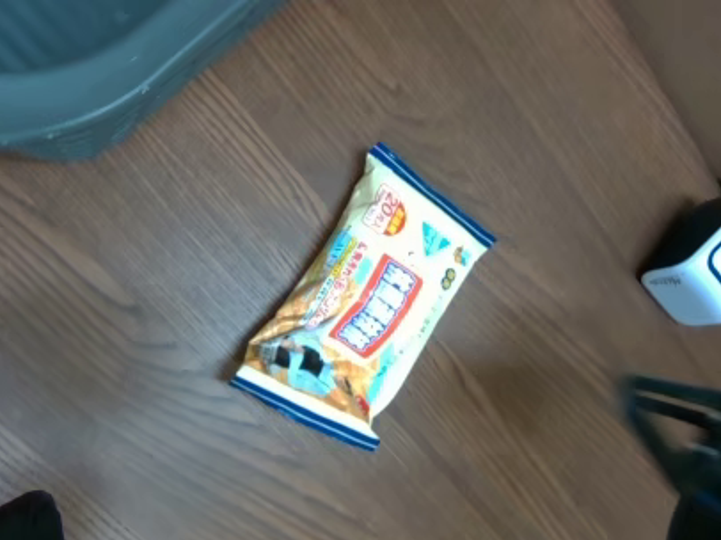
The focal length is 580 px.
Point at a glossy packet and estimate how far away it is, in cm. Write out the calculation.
Position in the image: (334, 352)
Opposite edges: (298, 420), (430, 188)
Span in the image = √((430 - 298)² + (420 - 188)²) = 267 px
Actual span ≈ 21.6 cm
Distance = focal length · actual span / span in the image = 580 · 21.6 / 267 = 46.9 cm
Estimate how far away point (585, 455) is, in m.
0.585
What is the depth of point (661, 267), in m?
0.579
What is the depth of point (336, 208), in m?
0.477
